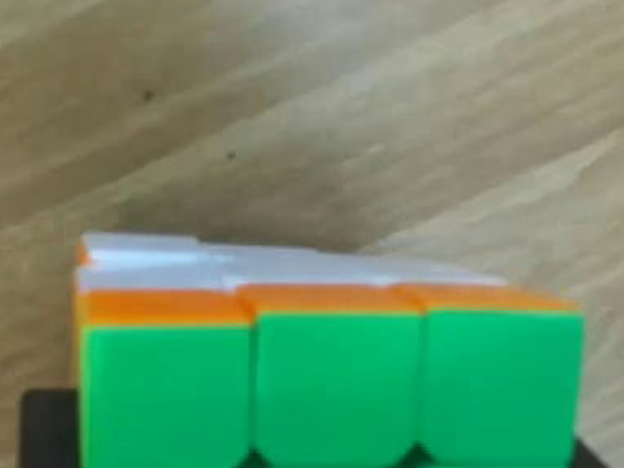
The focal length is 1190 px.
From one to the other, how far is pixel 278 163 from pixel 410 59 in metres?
0.027

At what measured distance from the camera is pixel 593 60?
0.214 meters

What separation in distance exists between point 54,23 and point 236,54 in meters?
0.030

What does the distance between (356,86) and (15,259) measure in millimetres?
63

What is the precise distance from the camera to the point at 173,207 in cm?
19.9

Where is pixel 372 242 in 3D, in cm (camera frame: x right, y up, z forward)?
(1.0, -0.2, 21.0)

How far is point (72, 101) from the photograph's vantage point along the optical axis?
7.56 inches

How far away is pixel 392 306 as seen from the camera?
145 millimetres

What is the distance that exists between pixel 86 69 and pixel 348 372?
77 millimetres

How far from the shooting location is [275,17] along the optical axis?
0.199 m

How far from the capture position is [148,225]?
19.9 centimetres

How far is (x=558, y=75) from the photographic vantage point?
213 mm

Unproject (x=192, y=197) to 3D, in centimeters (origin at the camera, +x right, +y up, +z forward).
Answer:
(-2.0, 0.6, 20.0)

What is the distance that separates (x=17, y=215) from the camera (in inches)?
7.57

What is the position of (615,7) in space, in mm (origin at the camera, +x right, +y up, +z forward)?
(48, 37, 214)

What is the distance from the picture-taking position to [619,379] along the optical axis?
0.224 m
